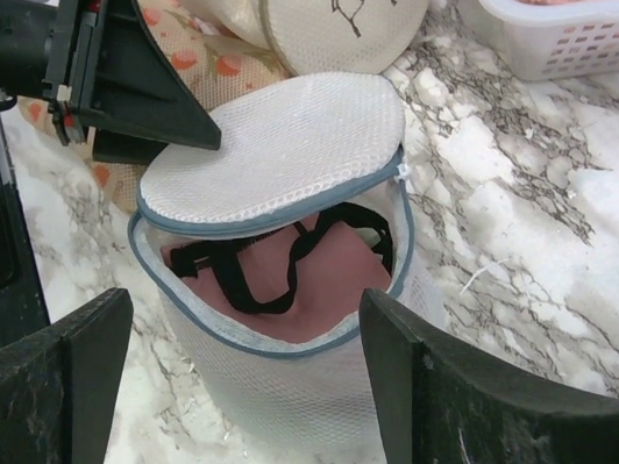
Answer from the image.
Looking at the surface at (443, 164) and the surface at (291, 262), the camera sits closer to the surface at (291, 262).
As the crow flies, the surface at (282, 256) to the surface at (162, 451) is 17.2 centimeters.
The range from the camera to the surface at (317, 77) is 31.5 centimeters.
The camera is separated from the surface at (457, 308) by 34.2 centimeters.
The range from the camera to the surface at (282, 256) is 28.5 centimeters.
